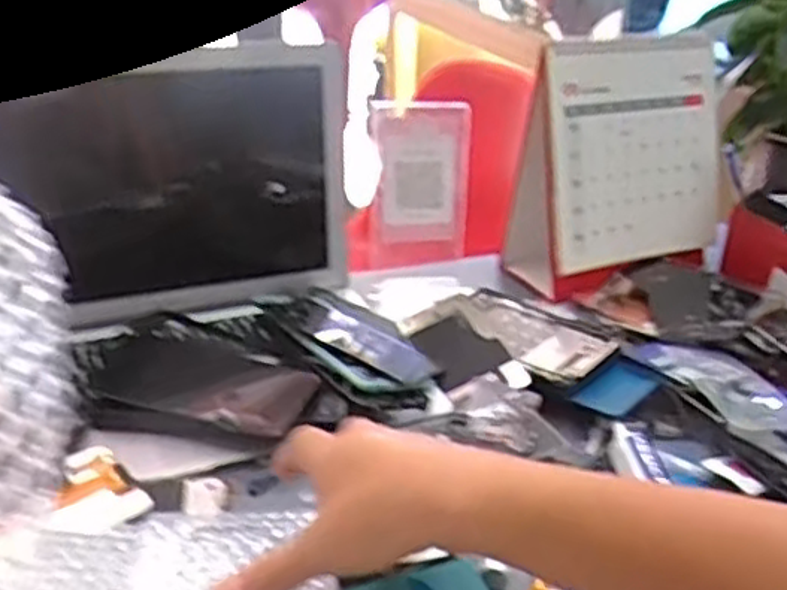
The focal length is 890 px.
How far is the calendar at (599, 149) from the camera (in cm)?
87.9
